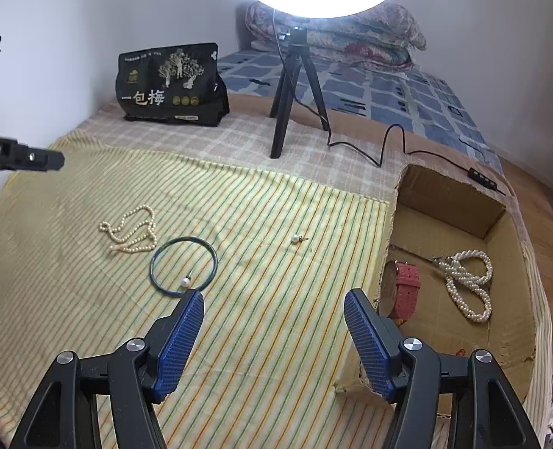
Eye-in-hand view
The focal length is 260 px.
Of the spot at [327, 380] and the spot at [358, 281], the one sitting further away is the spot at [358, 281].
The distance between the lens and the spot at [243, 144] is 39.8 centimetres.
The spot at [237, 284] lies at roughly 23.7 centimetres from the camera.
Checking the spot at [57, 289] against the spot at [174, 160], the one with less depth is the spot at [57, 289].
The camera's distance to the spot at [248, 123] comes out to 44.5 centimetres.
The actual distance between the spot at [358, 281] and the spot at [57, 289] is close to 32.6 centimetres.
